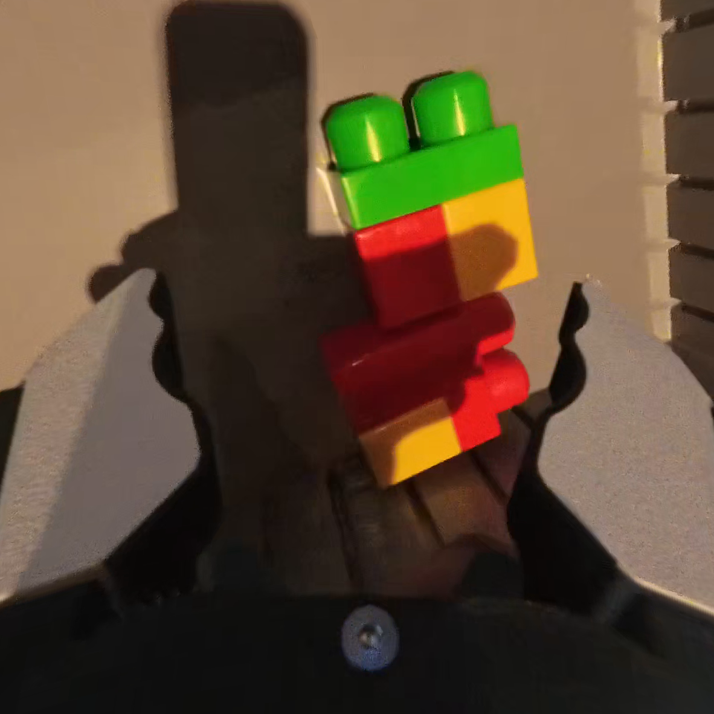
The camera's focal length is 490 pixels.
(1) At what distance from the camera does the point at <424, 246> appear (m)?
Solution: It's 0.166 m away.
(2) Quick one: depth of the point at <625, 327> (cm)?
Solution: Maybe 10.3 cm.
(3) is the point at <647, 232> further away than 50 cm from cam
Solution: nope
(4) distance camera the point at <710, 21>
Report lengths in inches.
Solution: I'd say 6.7 in.
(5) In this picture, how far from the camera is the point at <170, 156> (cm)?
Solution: It's about 16.9 cm away.
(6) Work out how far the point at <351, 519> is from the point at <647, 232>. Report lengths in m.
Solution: Roughly 0.189 m.
